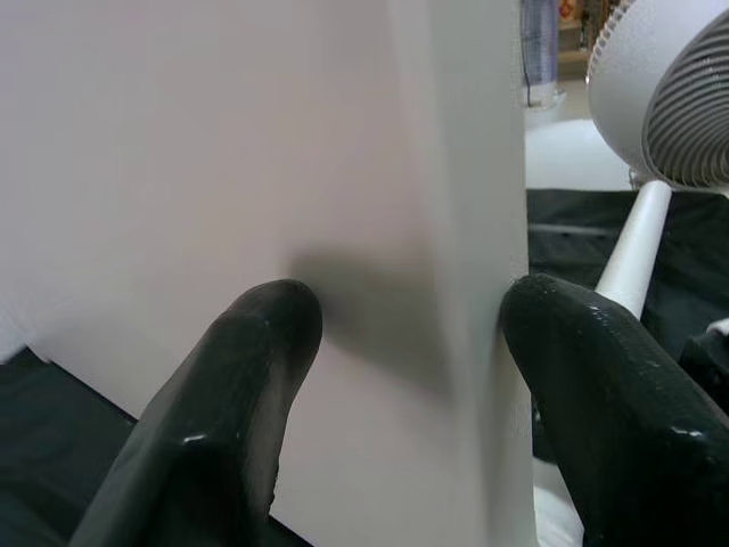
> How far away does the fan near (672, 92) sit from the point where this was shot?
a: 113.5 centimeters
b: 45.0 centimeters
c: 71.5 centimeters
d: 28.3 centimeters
b: 45.0 centimeters
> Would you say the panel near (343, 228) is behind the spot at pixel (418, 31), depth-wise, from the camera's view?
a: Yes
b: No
a: Yes
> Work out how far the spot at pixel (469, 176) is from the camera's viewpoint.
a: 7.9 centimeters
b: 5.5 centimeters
a: 7.9 centimeters
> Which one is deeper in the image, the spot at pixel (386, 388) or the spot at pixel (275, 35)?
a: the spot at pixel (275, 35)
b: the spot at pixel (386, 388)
b: the spot at pixel (386, 388)
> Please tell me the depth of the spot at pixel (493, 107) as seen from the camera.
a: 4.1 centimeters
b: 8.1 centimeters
b: 8.1 centimeters
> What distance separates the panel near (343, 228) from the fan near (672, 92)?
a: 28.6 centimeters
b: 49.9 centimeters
b: 49.9 centimeters
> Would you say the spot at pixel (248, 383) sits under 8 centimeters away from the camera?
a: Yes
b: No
a: Yes
